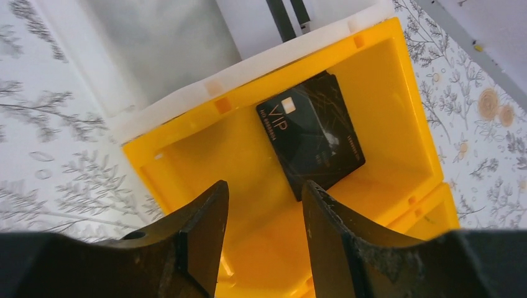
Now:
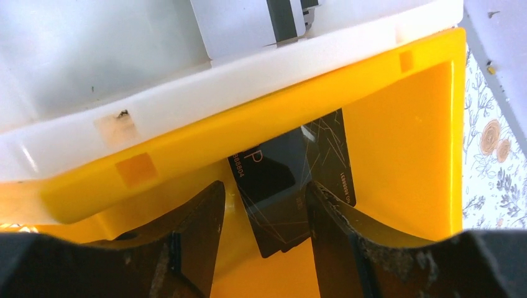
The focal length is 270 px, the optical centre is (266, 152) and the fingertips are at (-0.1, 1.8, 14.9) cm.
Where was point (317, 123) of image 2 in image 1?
[322, 98]
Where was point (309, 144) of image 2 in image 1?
[319, 114]
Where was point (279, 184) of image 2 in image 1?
[302, 145]
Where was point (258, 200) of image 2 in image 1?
[289, 157]
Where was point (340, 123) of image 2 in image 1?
[340, 98]
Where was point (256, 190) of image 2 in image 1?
[287, 150]
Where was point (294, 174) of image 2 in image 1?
[312, 138]
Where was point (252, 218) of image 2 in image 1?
[286, 171]
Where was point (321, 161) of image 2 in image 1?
[330, 127]
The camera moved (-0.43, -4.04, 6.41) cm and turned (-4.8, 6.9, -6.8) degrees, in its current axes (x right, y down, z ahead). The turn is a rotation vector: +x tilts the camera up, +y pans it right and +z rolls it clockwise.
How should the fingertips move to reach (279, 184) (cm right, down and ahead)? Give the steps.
In image 1: (302, 145)
Lens distortion: small
Corrected for the turn = (302, 145) rotated by (4.8, -6.9, 6.8) degrees = (271, 125)
Parallax in y = 125 - 184 = -59 px
Pixels from centre = 125 - 152 = -27 px
Depth = (focal length * move down - pixels from centre * move ahead) / parallax = (270 * (-4.04) - (-27) * 6.41) / (-59) = (-1090.8 - (-173.07)) / (-59) = -917.73 / (-59) = 15.6 cm
Right of the camera = (x - centre x) * depth / focal length = (279 - 266) * 15.6 / 270 = 0.8 cm
Down from the camera = (y - centre y) * depth / focal length = (184 - 152) * 15.6 / 270 = 1.8 cm
From the fingertips = (right, down, depth) - fingertips = (0.8, 1.8, 15.6) - (-0.1, 1.8, 14.9) = (0.9, 0.0, 0.7) cm
Is that point where the fingertips would close? yes
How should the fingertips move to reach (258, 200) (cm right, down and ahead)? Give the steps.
In image 1: (289, 157)
Lens distortion: small
Corrected for the turn = (289, 157) rotated by (4.8, -6.9, 6.8) degrees = (257, 135)
Parallax in y = 135 - 200 = -65 px
Pixels from centre = 135 - 152 = -17 px
Depth = (focal length * move down - pixels from centre * move ahead) / parallax = (270 * (-4.04) - (-17) * 6.41) / (-65) = (-1090.8 - (-108.97)) / (-65) = -981.83 / (-65) = 15.1 cm
Right of the camera = (x - centre x) * depth / focal length = (258 - 266) * 15.1 / 270 = -0.4 cm
Down from the camera = (y - centre y) * depth / focal length = (200 - 152) * 15.1 / 270 = 2.7 cm
From the fingertips = (right, down, depth) - fingertips = (-0.4, 2.7, 15.1) - (-0.1, 1.8, 14.9) = (-0.3, 0.9, 0.2) cm
Is that point where the fingertips would close? yes
